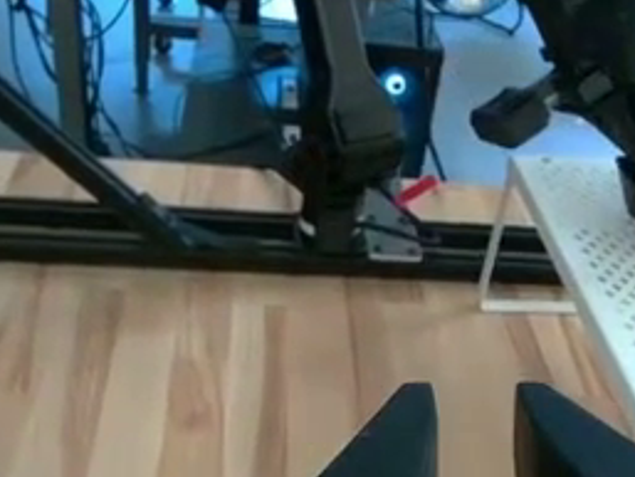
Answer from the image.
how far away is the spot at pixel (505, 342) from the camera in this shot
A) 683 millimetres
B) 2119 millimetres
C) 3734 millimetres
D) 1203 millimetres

A

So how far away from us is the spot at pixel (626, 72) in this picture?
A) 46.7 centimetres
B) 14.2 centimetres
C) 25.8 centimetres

A

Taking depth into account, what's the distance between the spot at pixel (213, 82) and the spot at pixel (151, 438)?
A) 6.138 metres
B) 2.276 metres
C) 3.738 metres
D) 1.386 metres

B

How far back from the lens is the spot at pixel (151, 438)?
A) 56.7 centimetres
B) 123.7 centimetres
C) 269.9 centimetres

A

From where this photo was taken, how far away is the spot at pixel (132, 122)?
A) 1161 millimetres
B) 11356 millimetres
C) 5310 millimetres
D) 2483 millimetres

D

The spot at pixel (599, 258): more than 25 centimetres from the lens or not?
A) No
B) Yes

B

